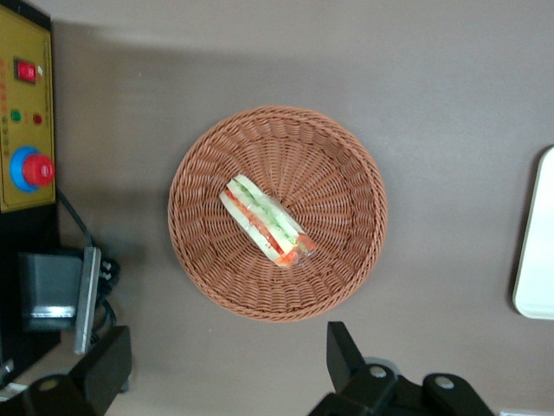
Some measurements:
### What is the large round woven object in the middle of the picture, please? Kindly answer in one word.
Basket

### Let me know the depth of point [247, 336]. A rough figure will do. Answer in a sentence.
The depth is 21 inches.

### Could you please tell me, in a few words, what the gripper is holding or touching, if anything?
Nothing at all

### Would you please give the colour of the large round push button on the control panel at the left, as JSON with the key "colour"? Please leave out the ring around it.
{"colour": "red"}

